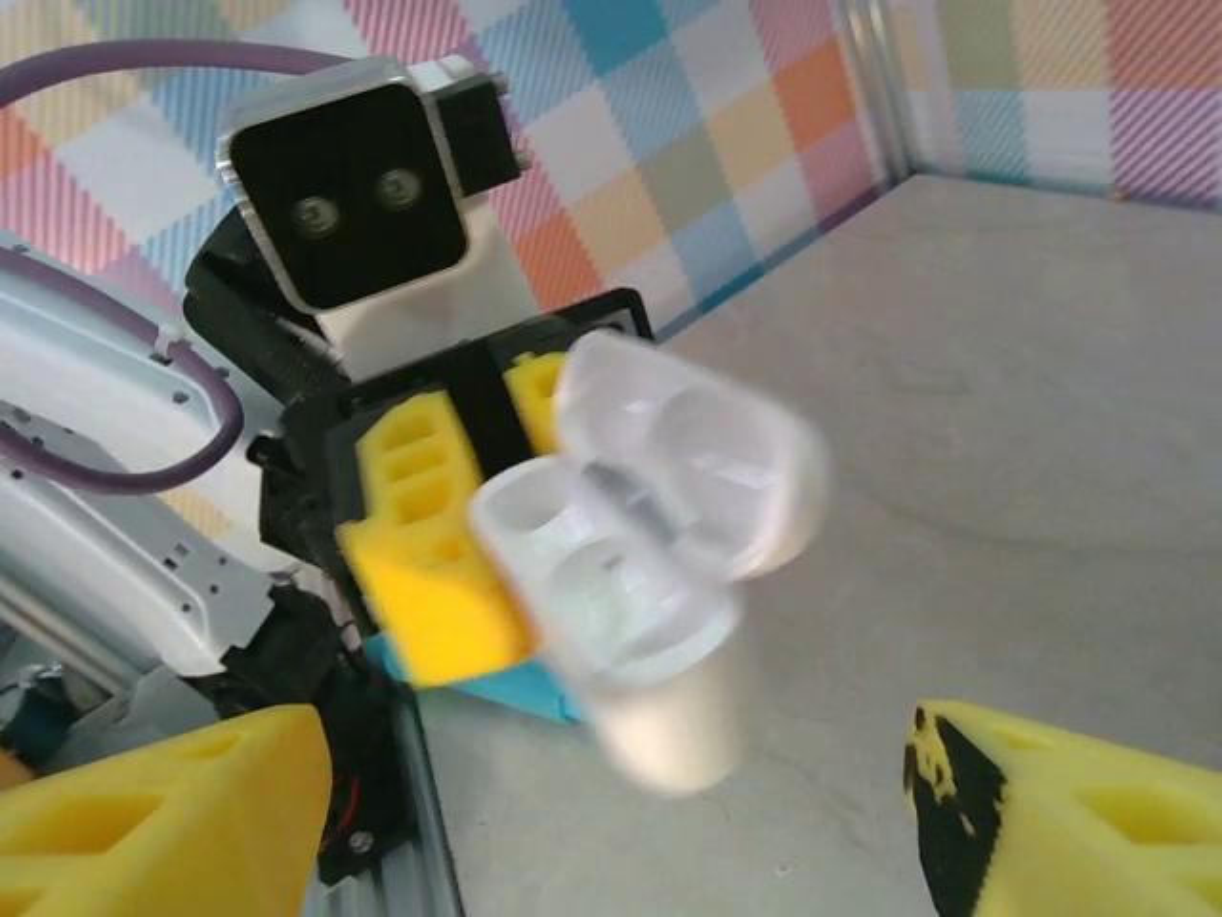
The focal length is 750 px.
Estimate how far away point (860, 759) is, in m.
0.382
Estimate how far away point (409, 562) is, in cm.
12.0
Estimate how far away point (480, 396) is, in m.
0.177
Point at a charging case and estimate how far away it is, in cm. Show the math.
Location: (680, 488)
Edge pixels: (577, 695), (718, 375)
Size in pixels = √((718 − 577)² + (695 − 375)²) = 350 px
Real size ≈ 4.4 cm
Depth = focal length × real size / size in pixels = 750 × 4.4 / 350 = 9.4 cm
